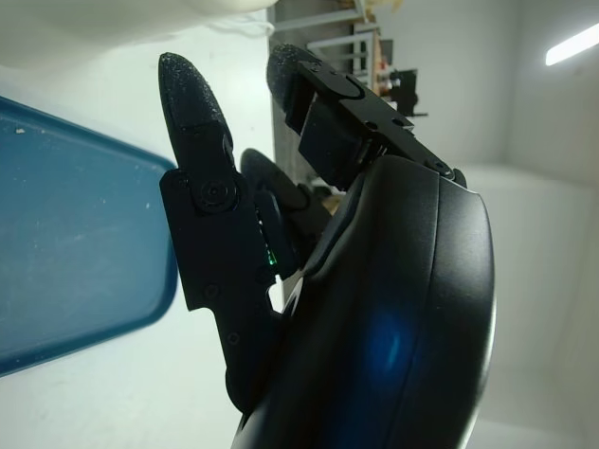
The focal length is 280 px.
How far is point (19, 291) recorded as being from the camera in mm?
165

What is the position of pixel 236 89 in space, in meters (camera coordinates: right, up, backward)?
(-0.088, 0.189, -0.392)

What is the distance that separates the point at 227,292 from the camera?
0.071 meters

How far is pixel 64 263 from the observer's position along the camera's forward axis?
19.3cm

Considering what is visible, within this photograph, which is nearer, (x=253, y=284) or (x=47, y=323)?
(x=253, y=284)

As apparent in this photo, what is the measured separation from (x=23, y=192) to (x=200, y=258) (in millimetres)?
167

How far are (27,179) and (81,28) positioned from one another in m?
0.102

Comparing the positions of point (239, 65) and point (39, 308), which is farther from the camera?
point (239, 65)

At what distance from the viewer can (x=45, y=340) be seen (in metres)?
0.184

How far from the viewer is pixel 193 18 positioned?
10.9 centimetres

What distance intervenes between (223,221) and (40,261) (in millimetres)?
180

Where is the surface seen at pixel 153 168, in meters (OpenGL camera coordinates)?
(-0.137, 0.053, -0.260)

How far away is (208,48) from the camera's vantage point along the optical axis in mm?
323

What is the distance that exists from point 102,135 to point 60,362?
167 millimetres

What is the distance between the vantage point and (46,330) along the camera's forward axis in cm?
18.4

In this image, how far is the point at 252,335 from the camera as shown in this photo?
70 millimetres

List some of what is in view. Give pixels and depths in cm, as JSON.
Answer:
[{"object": "tray", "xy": [63, 244], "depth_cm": 19.1}]

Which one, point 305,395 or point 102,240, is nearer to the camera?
point 305,395
